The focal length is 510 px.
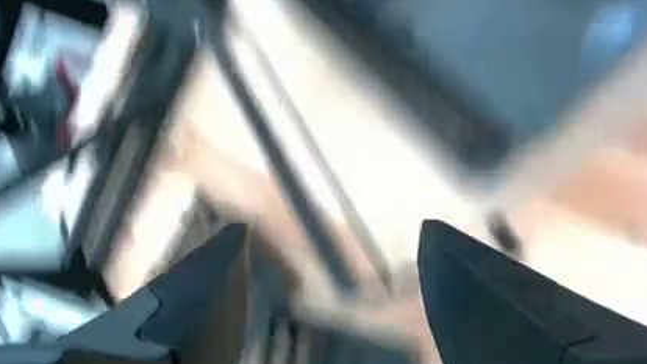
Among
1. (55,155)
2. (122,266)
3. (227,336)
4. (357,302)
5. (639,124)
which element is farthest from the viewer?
(122,266)

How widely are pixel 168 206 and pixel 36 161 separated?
0.142 meters

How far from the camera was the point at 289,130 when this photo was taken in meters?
0.467

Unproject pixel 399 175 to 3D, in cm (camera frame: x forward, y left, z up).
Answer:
(39.8, -5.8, 0.5)

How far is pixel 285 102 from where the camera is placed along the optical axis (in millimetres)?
472

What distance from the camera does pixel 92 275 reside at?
58.1 centimetres

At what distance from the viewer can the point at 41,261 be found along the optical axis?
1.770ft

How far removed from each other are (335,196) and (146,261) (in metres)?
0.262

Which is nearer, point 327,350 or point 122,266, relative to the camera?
point 327,350

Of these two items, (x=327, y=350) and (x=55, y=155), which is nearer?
(x=327, y=350)

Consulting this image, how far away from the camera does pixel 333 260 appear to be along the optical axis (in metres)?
0.418

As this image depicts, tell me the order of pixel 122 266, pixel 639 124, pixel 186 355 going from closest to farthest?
pixel 186 355 → pixel 639 124 → pixel 122 266

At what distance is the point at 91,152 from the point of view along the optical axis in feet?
1.708

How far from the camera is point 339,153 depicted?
0.432m

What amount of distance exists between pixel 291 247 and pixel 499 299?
38.0 centimetres

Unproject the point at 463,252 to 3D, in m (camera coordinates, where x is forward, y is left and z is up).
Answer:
(0.091, -0.024, -0.012)

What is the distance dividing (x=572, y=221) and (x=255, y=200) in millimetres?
267

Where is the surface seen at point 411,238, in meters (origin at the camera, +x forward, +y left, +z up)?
(0.385, -0.065, -0.041)

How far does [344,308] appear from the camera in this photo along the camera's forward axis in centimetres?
41.2

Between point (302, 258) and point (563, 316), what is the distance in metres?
0.379

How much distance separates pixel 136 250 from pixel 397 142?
343 millimetres

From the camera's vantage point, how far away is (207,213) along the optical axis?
1.520 ft

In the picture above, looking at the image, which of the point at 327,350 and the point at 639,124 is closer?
the point at 639,124
